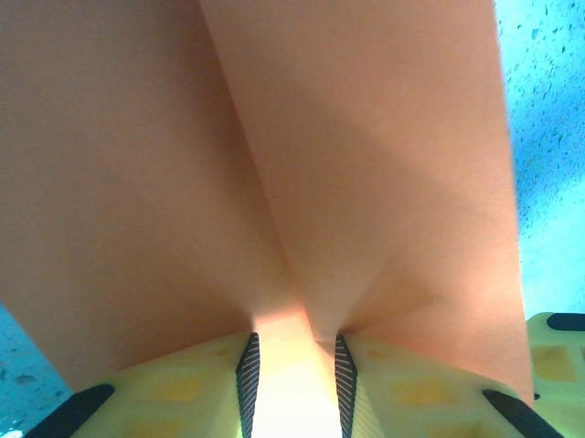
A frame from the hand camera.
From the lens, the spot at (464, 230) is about 86mm away.
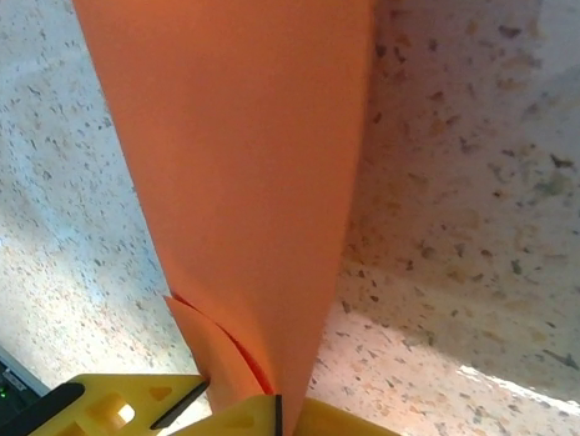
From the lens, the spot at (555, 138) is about 64mm away.
